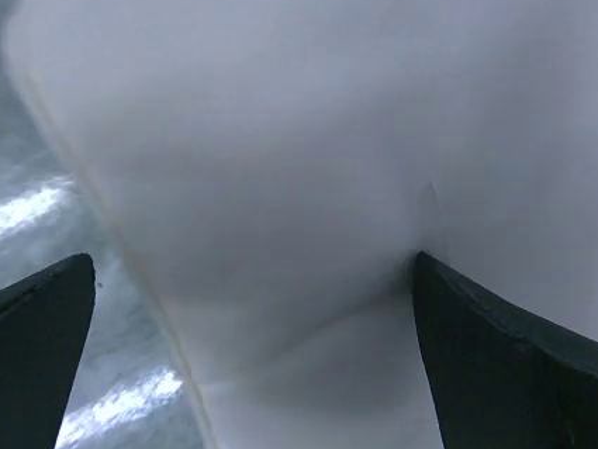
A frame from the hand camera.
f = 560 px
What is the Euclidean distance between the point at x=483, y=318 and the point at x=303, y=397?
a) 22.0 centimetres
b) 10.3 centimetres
b
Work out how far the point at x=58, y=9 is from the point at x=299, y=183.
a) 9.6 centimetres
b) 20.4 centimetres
a
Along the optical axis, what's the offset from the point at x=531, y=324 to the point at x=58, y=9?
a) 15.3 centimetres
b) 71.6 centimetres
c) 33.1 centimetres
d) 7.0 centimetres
d
